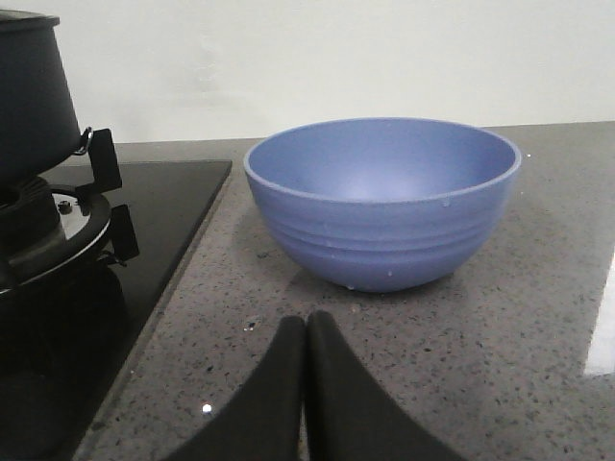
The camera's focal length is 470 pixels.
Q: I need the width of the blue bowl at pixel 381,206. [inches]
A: That'd be about 4.7 inches.
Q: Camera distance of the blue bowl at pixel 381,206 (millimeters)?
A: Maybe 190 millimeters.
